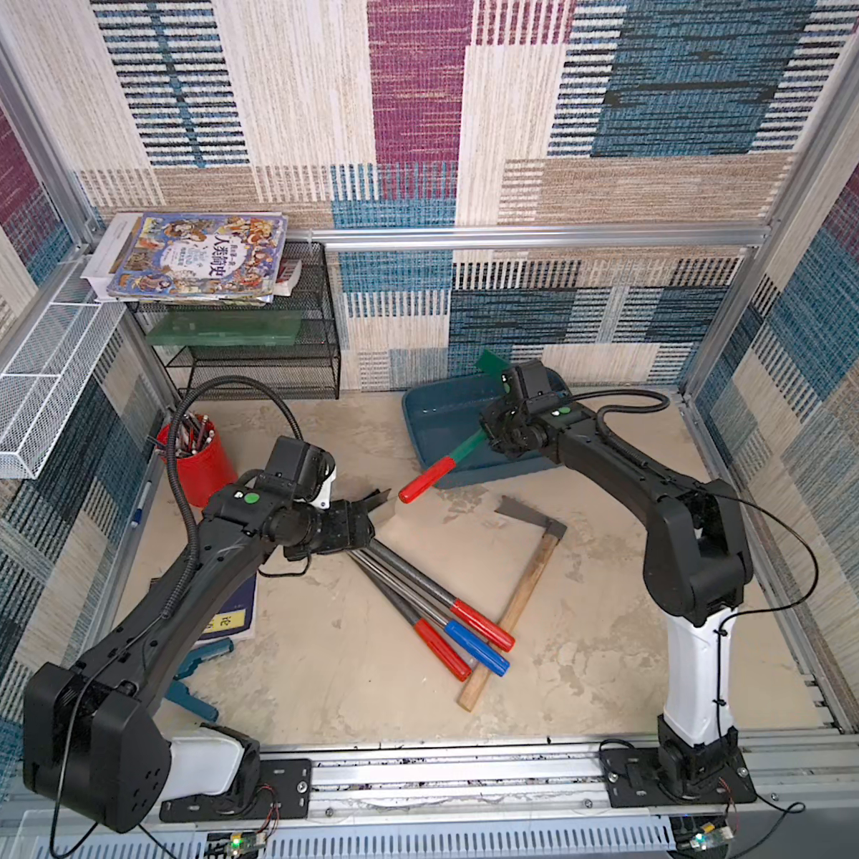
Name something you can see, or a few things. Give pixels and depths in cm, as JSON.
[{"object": "green tray on shelf", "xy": [174, 327], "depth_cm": 101.0}, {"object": "wooden handle dark hoe", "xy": [554, 530], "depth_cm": 98.2}, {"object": "teal plastic clamp tool", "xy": [181, 694], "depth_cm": 81.9}, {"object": "chrome hoe blue grip", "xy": [477, 647], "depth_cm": 82.1}]
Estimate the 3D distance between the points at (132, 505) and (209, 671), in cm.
42.5
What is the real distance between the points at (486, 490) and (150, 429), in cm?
73.3
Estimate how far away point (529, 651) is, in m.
0.871
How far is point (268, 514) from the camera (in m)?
0.560
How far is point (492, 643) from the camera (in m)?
0.839
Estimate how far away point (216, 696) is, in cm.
83.3
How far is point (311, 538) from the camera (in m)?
0.683
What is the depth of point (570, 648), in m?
0.873
